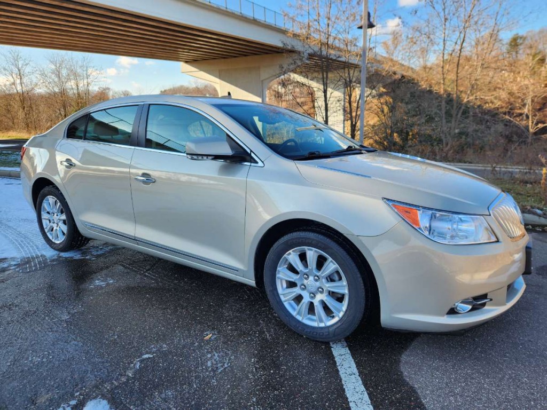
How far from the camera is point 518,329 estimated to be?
8.80 feet

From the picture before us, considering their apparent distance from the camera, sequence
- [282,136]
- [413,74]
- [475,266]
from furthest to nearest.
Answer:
[413,74], [282,136], [475,266]

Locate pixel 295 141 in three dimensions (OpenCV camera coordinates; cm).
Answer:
(18, -53, 310)

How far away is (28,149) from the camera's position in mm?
4430

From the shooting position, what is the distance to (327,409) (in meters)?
1.94

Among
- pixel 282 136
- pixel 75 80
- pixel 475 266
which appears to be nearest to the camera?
pixel 475 266

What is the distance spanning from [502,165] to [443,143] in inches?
331

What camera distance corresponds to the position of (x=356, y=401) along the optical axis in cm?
200

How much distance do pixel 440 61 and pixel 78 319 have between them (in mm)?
18806

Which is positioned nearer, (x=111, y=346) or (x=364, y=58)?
(x=111, y=346)

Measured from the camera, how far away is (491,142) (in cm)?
1847

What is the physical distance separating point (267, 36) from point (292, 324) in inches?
1044

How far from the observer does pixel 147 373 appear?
87.0 inches

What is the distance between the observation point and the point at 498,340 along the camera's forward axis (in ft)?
8.36

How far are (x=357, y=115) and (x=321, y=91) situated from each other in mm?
2042

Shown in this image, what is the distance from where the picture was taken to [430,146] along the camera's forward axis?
1812 cm

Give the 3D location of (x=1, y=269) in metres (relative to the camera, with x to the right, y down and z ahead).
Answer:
(-2.79, 0.66, 3.81)

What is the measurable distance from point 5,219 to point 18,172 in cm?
423

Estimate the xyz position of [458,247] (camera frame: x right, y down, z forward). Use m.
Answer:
(1.04, 0.24, 2.08)

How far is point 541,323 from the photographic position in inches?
109

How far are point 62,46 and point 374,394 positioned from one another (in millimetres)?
31948

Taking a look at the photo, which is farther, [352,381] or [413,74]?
[413,74]

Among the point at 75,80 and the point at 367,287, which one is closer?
the point at 367,287
